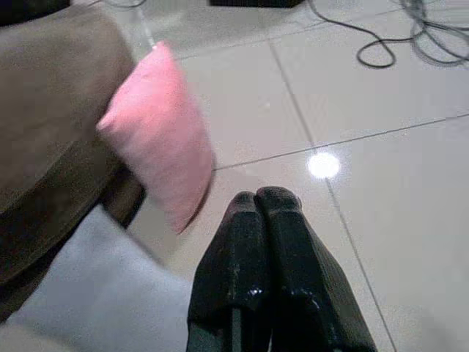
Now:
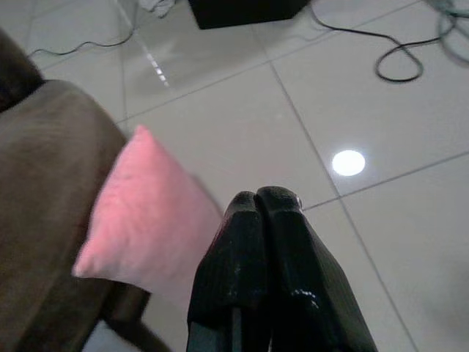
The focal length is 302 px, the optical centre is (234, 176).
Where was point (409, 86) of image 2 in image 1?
[383, 71]
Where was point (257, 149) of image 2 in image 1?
[248, 105]
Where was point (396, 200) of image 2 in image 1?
[357, 154]
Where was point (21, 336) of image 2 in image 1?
[44, 180]
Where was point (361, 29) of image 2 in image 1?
[350, 23]
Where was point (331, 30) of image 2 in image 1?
[325, 21]
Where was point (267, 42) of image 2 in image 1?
[268, 23]
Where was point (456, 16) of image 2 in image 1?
[426, 24]
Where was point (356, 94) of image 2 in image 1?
[337, 73]
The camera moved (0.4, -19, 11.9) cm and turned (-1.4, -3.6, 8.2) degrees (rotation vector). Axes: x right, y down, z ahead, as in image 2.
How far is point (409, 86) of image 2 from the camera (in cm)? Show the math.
Match in image 1: (383, 71)
Lens distortion: small
Without the rotation = (383, 71) rotated by (1.4, 3.6, -8.2) degrees = (391, 37)
Disparity in y = 37 − 86 = -49 px
Pixels from centre = 37 − 176 = -139 px
Depth = (focal length × move down − pixels from centre × move ahead) / disparity = (302 × (-19) − (-139) × 11.9) / (-49) = (-5738 − (-1654.1)) / (-49) = -4083.9 / (-49) = 83.3 cm
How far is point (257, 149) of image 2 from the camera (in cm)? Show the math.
Match in image 1: (248, 105)
Lens distortion: small
Without the rotation = (248, 105) rotated by (1.4, 3.6, -8.2) degrees = (256, 94)
Disparity in y = 94 − 149 = -55 px
Pixels from centre = 94 − 176 = -82 px
Depth = (focal length × move down − pixels from centre × move ahead) / disparity = (302 × (-19) − (-82) × 11.9) / (-55) = (-5738 − (-975.8)) / (-55) = -4762.2 / (-55) = 86.6 cm
